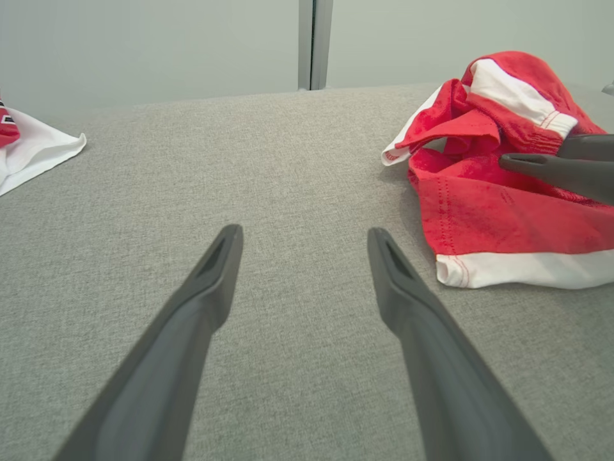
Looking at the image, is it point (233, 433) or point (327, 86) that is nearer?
point (233, 433)

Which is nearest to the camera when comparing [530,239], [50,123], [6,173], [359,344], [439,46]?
[359,344]

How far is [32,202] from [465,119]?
0.340 metres

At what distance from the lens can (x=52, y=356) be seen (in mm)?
156

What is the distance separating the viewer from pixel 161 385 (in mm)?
59

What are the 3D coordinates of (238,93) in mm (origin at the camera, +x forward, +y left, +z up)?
(744, 167, 333)

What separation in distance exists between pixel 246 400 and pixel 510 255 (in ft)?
0.596

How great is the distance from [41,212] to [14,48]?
23.94 inches

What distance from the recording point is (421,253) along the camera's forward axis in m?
0.216

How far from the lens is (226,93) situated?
736 mm

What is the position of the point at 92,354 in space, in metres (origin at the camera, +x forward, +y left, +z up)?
(0.159, 0.113, -0.065)

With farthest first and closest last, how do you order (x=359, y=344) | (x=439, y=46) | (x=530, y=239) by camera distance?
(x=439, y=46) > (x=530, y=239) > (x=359, y=344)

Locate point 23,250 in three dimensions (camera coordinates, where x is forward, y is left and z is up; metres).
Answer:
(0.198, 0.190, -0.014)

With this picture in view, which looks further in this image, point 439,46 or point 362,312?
point 439,46

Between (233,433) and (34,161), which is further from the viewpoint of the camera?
(34,161)

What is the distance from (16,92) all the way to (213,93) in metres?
0.413

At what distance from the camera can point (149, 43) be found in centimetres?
62.2

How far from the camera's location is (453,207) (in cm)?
20.5

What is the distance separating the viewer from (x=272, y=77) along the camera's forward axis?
743mm

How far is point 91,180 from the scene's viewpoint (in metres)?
0.251

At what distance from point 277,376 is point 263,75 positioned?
73.4 centimetres

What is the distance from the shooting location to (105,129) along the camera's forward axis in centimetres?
32.0

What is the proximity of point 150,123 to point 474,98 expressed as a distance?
12.46 inches
